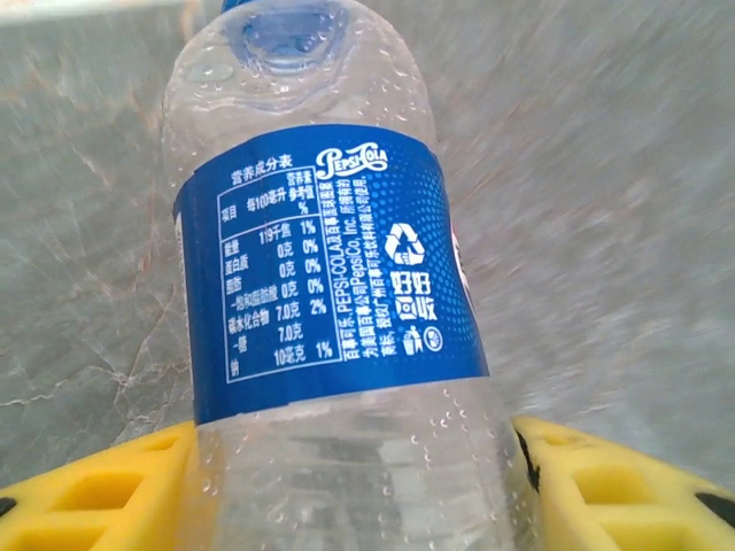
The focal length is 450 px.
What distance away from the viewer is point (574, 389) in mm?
217

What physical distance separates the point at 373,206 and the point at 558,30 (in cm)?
32.5

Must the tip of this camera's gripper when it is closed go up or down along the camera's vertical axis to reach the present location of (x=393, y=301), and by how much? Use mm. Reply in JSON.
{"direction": "up", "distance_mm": 31}

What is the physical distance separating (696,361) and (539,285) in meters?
0.09

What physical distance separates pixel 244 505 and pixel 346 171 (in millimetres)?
48

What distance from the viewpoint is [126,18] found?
257mm

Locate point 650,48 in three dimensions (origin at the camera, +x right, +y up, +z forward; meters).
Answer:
(0.209, 0.165, 0.323)

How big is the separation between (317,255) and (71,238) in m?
0.19

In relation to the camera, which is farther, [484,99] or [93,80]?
[484,99]

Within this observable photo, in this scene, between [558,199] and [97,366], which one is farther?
[558,199]

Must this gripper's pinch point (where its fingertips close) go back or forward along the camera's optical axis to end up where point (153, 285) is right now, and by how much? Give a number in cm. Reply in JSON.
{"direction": "forward", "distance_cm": 10.9}

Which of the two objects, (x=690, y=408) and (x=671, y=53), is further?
(x=671, y=53)

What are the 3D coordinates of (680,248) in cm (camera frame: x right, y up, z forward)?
(18.5, 1.6, 26.0)

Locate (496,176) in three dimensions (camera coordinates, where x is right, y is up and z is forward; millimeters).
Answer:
(77, 57, 257)

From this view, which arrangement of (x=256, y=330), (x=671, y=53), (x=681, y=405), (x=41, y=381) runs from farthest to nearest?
(x=671, y=53)
(x=681, y=405)
(x=41, y=381)
(x=256, y=330)

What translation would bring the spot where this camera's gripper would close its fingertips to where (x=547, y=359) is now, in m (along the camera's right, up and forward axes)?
(0.090, -0.006, 0.127)

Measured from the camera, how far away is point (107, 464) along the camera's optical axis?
0.07 meters

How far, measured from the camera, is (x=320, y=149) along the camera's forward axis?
0.229 feet

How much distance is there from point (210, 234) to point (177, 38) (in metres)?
0.24

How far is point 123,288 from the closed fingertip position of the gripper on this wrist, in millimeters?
154

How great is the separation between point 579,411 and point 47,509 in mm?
213

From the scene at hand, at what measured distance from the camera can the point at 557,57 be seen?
0.30 meters

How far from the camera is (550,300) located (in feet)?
0.77

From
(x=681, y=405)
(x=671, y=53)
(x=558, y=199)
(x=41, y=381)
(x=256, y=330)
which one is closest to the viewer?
(x=256, y=330)

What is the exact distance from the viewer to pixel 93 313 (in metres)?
0.19

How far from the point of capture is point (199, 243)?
0.242 ft

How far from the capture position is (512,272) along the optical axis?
23.5 centimetres
